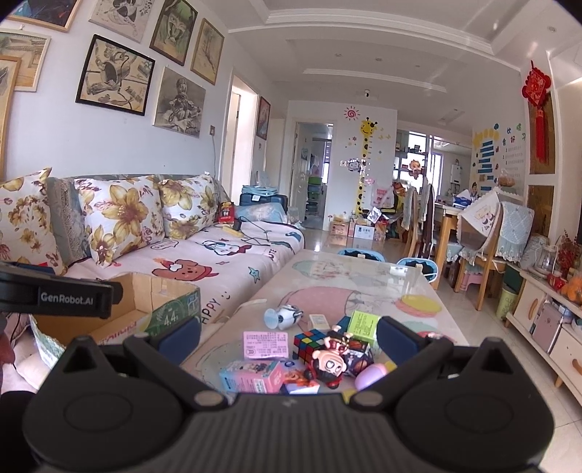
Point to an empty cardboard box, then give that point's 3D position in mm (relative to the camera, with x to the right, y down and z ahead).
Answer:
(146, 302), at (-334, 109, 563)

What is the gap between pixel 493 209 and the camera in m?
1.592

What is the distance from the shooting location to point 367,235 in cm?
425.1

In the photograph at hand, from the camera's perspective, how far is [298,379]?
0.375 m

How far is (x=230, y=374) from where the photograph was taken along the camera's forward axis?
34.0 cm

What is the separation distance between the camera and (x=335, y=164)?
171.17 inches

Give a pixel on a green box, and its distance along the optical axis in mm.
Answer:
[364,324], 451 mm

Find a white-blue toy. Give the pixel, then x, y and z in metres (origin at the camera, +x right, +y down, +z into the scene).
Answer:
[284, 316], at (-0.012, 0.124, 0.549)

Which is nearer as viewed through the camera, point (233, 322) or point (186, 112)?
point (233, 322)

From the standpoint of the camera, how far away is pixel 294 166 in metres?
4.646

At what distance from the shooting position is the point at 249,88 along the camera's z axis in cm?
269.7

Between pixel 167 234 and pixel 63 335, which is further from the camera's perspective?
pixel 167 234

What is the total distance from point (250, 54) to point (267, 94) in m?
0.818

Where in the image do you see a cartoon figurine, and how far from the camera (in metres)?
[333, 360], 0.379 metres

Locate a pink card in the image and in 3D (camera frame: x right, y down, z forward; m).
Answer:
(266, 345), at (-0.036, 0.136, 0.396)

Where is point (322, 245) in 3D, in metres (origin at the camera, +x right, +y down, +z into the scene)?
(0.459, -0.146, 3.823)

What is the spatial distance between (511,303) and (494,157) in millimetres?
1774

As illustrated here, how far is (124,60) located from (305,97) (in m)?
3.554

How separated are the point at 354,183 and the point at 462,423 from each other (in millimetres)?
4584

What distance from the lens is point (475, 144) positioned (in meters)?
2.756

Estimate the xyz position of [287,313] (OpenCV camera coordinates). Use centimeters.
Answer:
(-0.6, 12.0, 55.2)

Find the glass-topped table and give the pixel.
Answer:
(346, 277)

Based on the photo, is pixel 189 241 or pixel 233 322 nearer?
pixel 233 322
